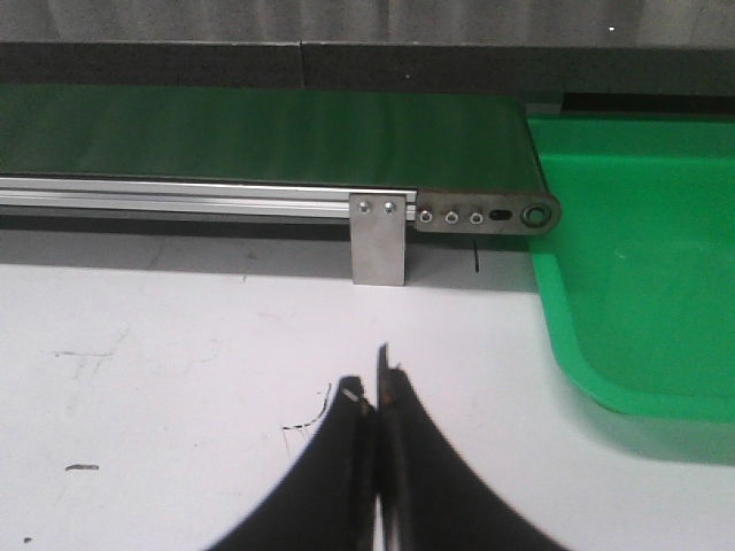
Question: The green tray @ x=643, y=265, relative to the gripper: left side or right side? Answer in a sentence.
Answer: From the hand's current position, the green tray @ x=643, y=265 is to the right.

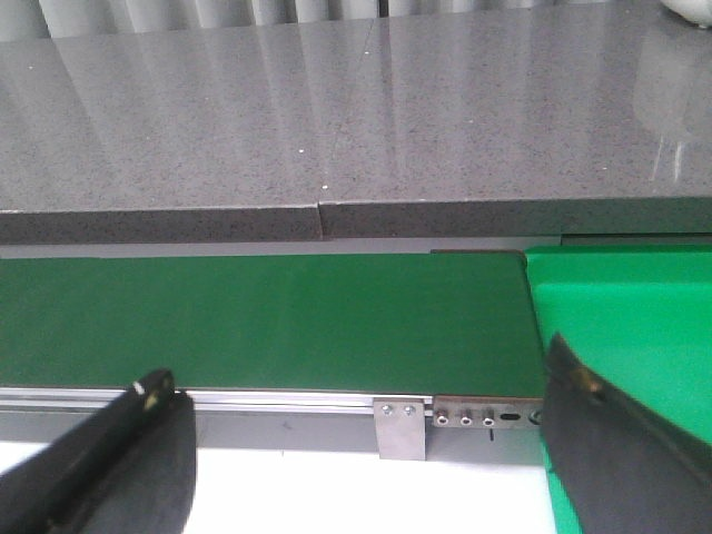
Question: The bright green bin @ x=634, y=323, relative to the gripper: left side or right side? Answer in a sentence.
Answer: From the hand's current position, the bright green bin @ x=634, y=323 is to the right.

